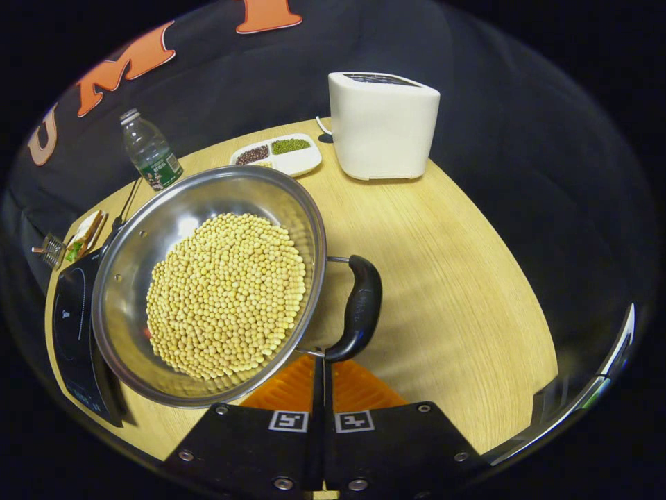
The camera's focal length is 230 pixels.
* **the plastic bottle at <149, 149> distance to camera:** 20 cm
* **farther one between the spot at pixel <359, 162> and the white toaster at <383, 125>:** the spot at pixel <359, 162>
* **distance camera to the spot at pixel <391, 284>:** 21 cm
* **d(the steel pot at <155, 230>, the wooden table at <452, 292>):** 35 cm
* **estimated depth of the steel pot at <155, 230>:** 21 cm
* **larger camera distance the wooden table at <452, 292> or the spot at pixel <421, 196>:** the spot at pixel <421, 196>
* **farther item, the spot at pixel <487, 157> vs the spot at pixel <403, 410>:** the spot at pixel <487, 157>
